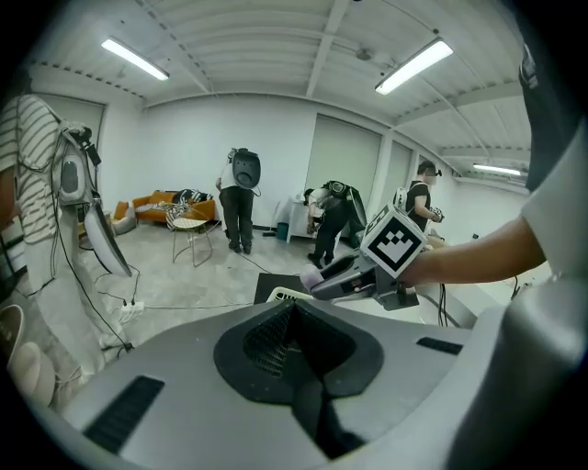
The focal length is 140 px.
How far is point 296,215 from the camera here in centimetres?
238.1

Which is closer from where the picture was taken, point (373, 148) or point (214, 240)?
point (214, 240)

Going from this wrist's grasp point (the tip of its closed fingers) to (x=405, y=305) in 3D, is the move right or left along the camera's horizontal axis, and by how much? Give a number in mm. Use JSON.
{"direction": "right", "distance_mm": 184}

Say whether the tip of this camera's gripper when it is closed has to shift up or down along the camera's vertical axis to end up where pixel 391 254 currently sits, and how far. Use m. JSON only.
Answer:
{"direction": "up", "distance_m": 0.027}

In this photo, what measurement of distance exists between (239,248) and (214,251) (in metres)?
0.368

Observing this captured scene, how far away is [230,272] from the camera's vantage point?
153.2 centimetres

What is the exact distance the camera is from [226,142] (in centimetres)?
232.4

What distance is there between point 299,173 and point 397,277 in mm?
2789

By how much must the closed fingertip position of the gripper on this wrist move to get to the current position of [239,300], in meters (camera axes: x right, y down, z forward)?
(-0.511, 0.576, 1.086)

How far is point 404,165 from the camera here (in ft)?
9.173

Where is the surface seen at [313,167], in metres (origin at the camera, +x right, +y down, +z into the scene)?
(0.440, -1.386, 2.689)

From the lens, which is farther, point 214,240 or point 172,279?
point 214,240

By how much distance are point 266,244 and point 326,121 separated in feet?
9.088

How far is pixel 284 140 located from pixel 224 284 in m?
2.647

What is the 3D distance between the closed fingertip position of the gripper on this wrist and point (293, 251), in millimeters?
2138

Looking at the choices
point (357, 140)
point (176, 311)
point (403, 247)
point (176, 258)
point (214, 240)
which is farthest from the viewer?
point (357, 140)

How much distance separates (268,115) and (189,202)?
2.309 metres

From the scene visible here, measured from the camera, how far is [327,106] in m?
2.181

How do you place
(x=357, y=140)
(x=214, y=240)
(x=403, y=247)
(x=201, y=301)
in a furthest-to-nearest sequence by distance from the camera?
(x=357, y=140)
(x=214, y=240)
(x=201, y=301)
(x=403, y=247)

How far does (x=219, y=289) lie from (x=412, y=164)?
4760mm

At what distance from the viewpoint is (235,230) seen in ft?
6.017

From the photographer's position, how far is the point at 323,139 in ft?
8.210

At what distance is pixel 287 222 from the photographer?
2.929 meters

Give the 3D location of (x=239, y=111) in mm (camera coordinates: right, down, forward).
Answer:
(-1050, -2438, 2112)

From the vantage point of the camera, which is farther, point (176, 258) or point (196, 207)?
point (196, 207)

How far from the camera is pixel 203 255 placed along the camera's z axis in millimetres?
1712

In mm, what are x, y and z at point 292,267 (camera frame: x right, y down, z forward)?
(2, 448, 1834)
